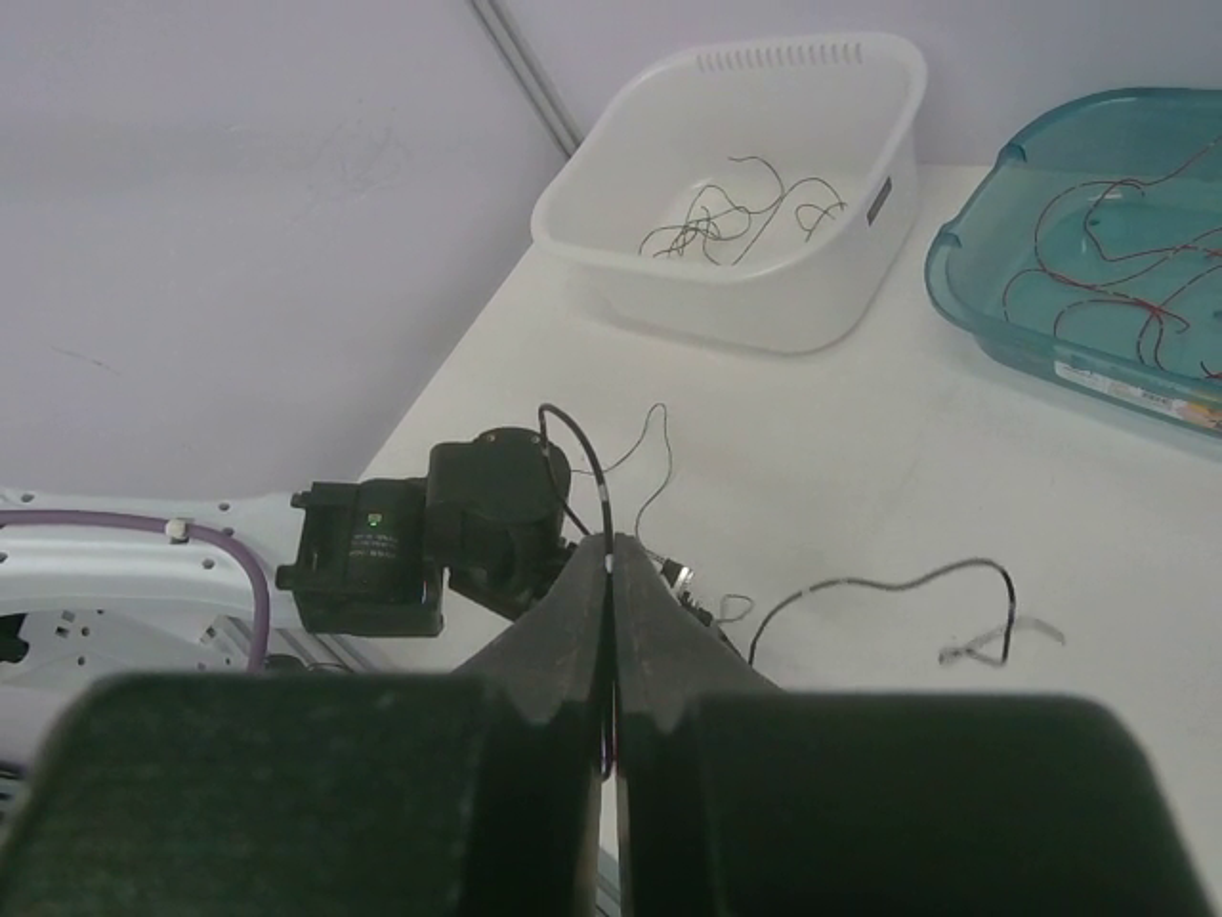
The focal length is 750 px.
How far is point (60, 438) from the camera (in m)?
0.731
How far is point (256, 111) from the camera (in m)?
0.767
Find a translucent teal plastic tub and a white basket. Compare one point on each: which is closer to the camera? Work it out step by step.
Translucent teal plastic tub: at (1079, 262), depth ≈ 61.8 cm
White basket: at (825, 106), depth ≈ 72.6 cm
Comparison: 61.8 < 72.6
Answer: translucent teal plastic tub
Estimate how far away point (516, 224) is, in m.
1.048
